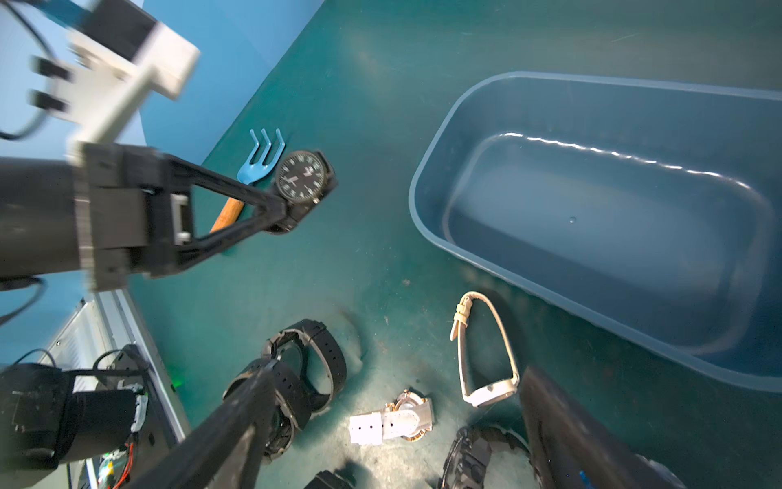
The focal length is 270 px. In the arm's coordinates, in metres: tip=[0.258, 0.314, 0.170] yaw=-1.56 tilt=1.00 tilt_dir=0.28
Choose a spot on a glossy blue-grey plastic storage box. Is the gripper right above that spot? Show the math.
Glossy blue-grey plastic storage box: pixel (604, 189)
Going straight down, the gripper lands at: (462, 393)
Gap right in the image: about 0.139 m
Gap up in the image: about 0.148 m
Image right, in the arm's axes = (cos(yaw), sin(yaw)) = (cos(-1.56), sin(-1.56)) = (0.011, -1.000)
Image up, in the arm's axes = (-sin(yaw), cos(yaw)) = (1.000, 0.011)
Move = gap right * image right + gap up * image up = 0.139 * (0.011, -1.000) + 0.148 * (1.000, 0.011) = (0.150, -0.137) m
Target = tip + move = (0.258, 0.314) + (0.150, -0.137) = (0.408, 0.177) m
Length of the move = sqrt(0.150^2 + (-0.137)^2) = 0.203 m
Lined up (within 0.02 m)? 0.203 >= 0.02, so no
